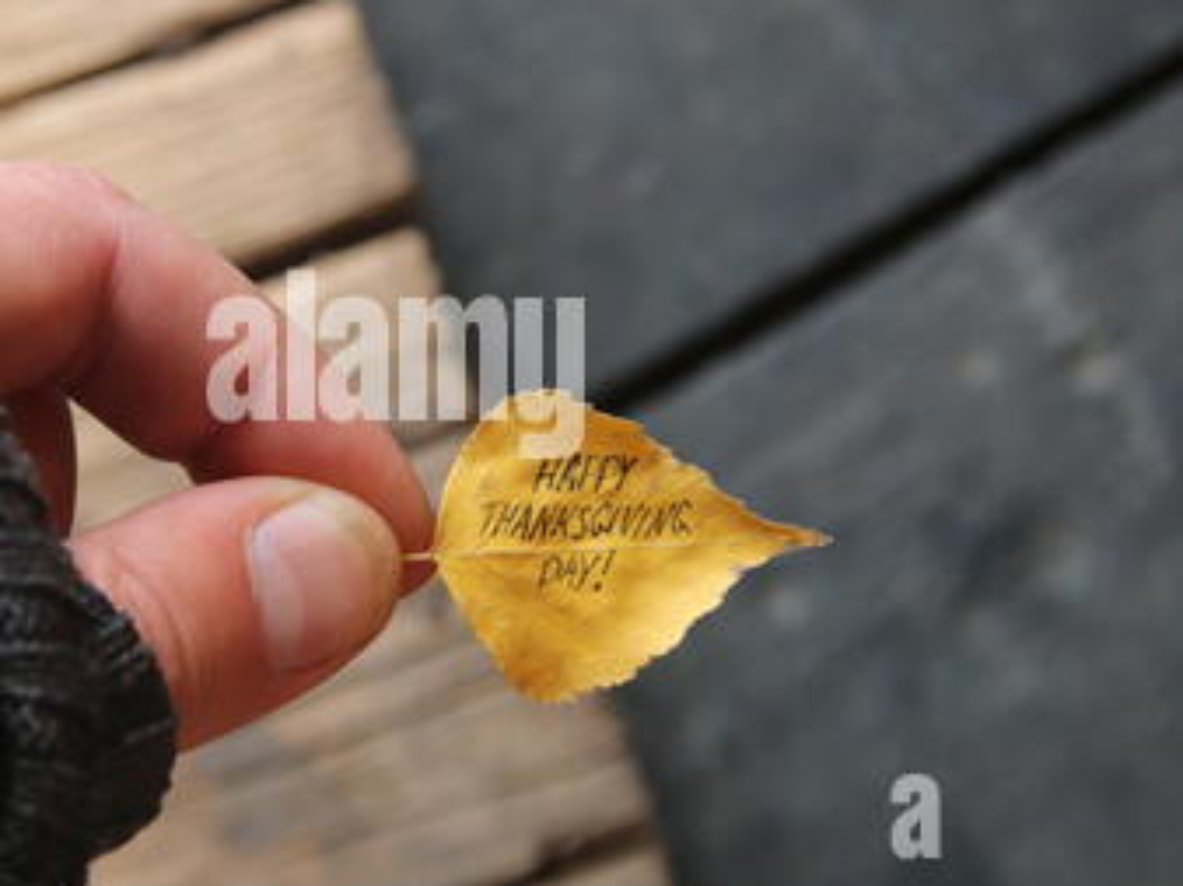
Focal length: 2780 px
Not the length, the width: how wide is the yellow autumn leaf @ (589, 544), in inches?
1.3 inches.
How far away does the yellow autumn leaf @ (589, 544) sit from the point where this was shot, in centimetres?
31.9 centimetres.
